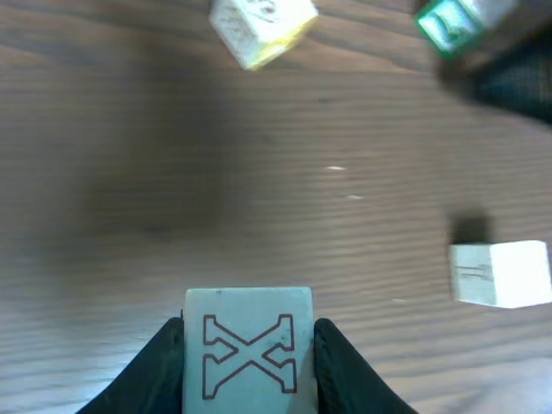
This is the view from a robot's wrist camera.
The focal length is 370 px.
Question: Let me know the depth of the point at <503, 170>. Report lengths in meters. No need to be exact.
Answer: Approximately 0.23 meters.

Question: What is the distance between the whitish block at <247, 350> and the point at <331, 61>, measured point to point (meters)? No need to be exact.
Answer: Best guess: 0.16 meters.

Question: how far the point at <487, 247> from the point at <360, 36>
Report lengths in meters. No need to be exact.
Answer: Straight line: 0.13 meters.

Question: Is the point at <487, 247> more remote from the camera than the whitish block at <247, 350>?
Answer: yep

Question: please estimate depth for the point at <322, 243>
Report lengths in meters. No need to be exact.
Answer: About 0.19 meters from the camera.

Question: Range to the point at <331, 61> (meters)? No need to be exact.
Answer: 0.20 meters.

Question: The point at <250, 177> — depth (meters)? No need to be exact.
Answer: Roughly 0.18 meters.

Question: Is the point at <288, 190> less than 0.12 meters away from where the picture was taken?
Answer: nope

